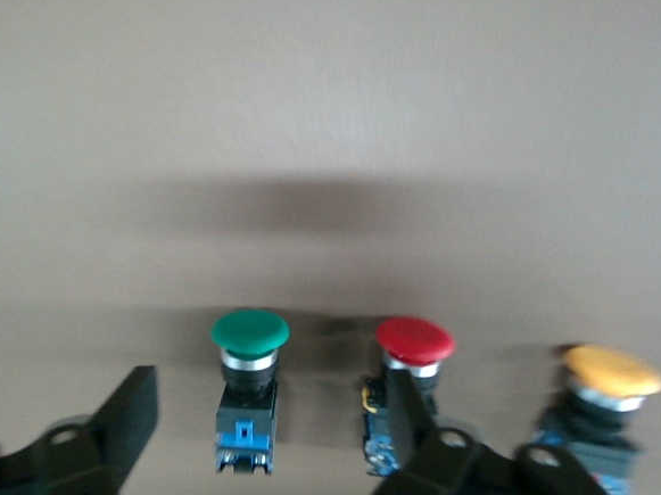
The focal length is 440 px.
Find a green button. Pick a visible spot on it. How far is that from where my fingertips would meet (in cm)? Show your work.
Where the fingertips would meet: at (276, 383), depth: about 16.4 cm
Green button: at (249, 387), depth: about 22.1 cm
Ahead = object depth - fingertip depth = 22.1 - 16.4 = 5.7 cm
Right of the fingertips: about -1.7 cm
Down from the fingertips: about 2.3 cm
Straight-line distance = sqrt(ahead^2 + right^2 + down^2) = sqrt(5.7^2 + (-1.7)^2 + 2.3^2) = 6.4 cm
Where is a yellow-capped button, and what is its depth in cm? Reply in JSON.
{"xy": [611, 387], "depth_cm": 21.8}
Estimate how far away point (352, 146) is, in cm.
23.1
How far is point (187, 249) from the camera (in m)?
0.24
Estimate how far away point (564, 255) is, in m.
0.23
